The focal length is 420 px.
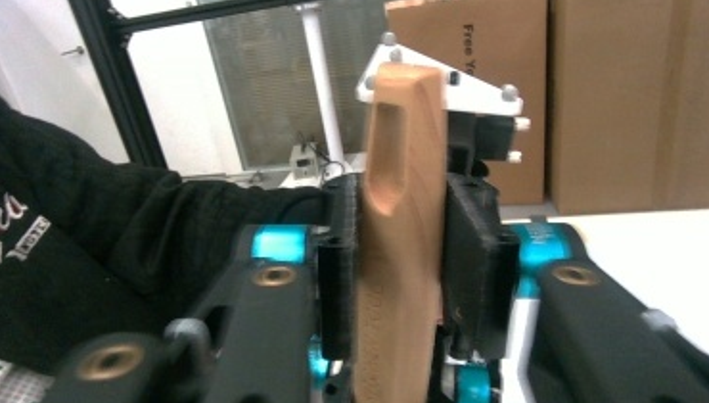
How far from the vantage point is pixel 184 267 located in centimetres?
35.5

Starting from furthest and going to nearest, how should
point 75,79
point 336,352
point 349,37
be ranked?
point 75,79 → point 349,37 → point 336,352

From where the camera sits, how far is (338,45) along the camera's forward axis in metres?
2.165

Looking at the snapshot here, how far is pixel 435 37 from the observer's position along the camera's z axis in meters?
1.628

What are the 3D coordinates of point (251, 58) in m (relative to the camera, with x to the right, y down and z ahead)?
(-0.588, -0.821, 2.374)

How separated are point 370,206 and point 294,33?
2397 mm

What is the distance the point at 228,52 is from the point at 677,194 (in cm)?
229.6

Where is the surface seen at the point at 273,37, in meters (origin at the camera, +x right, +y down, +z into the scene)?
(-0.456, -0.920, 2.315)

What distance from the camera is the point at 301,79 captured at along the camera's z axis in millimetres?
2373

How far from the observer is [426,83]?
92mm

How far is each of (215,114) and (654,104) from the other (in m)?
2.232

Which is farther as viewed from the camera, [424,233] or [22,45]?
[22,45]

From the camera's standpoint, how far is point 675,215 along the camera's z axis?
1.647ft

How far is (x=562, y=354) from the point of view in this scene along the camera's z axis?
6.2cm

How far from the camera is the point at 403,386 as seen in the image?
0.373 feet

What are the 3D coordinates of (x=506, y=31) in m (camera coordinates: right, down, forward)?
(0.584, -0.649, 1.573)

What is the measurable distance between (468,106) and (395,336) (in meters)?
0.123

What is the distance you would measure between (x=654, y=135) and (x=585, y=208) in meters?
0.361

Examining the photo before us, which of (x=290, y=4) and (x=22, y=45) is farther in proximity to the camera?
(x=22, y=45)

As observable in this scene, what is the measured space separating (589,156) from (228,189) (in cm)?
161.4

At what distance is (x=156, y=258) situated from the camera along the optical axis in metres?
0.358

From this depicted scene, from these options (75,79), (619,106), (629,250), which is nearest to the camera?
(629,250)

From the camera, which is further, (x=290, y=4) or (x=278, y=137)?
(x=278, y=137)
